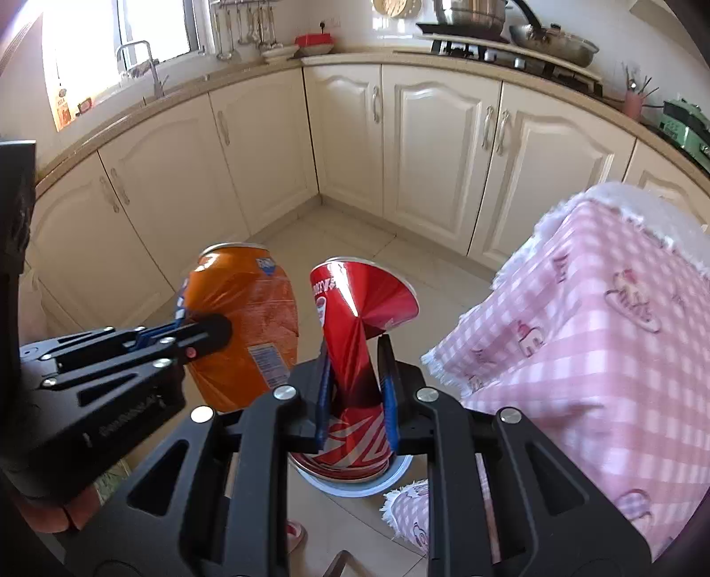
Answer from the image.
### Hey, which is nearer the camera, the spot at pixel [542, 321] or the spot at pixel [320, 287]?
the spot at pixel [320, 287]

### i need the depth for the spot at pixel [216, 84]
Measure in cm.
around 69.1 cm

### distance from the spot at pixel [428, 259] to the spot at pixel [216, 84] (cm)?
around 108.8 cm

### What's the depth to the spot at pixel [225, 421] (cm)?
around 6.8 cm

### Which lies at a shorter distance from the camera: the spot at pixel [474, 353] or the spot at pixel [428, 259]?
the spot at pixel [474, 353]

